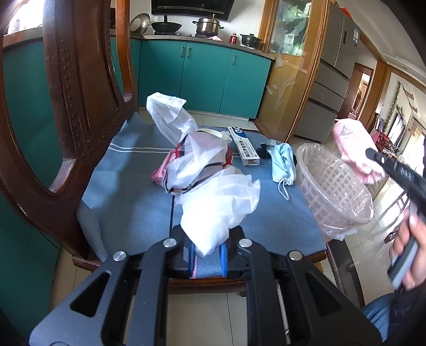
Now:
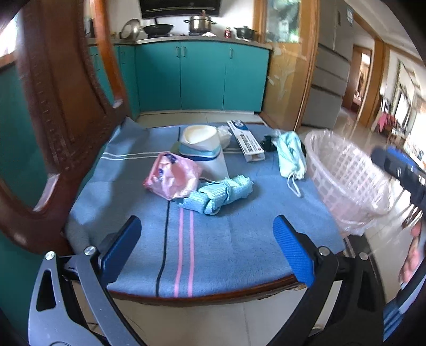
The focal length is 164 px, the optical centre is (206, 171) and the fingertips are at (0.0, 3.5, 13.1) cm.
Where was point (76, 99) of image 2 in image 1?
[95, 89]
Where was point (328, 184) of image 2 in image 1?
[314, 191]
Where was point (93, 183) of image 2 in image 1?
[99, 171]
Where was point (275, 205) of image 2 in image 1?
[267, 206]
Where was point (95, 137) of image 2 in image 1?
[108, 127]
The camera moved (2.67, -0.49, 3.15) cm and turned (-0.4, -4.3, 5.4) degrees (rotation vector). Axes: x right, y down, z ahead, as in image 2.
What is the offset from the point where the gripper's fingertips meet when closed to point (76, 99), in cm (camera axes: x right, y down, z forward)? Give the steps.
Match in image 1: (95, 89)
Lens distortion: too large to triangulate
Estimated depth: about 18.0 cm
Right of the camera: about -20.6 cm
Down from the camera: about -11.4 cm
From the fingertips = (right, down, depth) - fingertips = (-20.6, -11.4, 18.0) - (0.0, 3.5, 13.1) = (-20.6, -14.9, 4.9) cm
Is that point where the fingertips would close? no
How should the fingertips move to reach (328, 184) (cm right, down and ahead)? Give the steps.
Match in image 1: (314, 191)
Lens distortion: too large to triangulate
Estimated depth: about 22.7 cm
Right of the camera: about 21.2 cm
Down from the camera: about 2.2 cm
From the fingertips = (right, down, depth) - fingertips = (21.2, 2.2, 22.7) - (0.0, 3.5, 13.1) = (21.2, -1.3, 9.6) cm
Is that point where the fingertips would close? no
